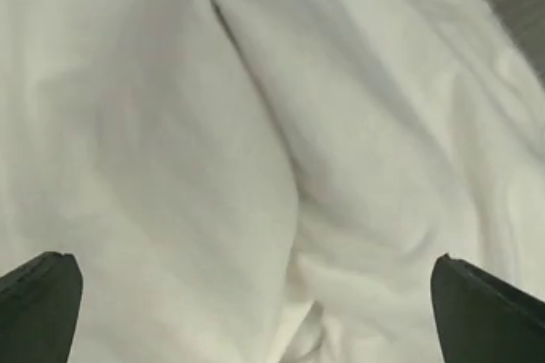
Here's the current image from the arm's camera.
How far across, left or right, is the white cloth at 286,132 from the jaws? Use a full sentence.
The side-to-side move that centers the gripper on the white cloth at 286,132 is 0.5 in right.
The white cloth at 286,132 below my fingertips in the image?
No.
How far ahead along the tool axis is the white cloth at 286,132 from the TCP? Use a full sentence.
The remaining forward travel before the fingers are even with the white cloth at 286,132 is 3.9 in.
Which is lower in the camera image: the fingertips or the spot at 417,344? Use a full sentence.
In the camera image, the spot at 417,344 appears lower than the fingertips.
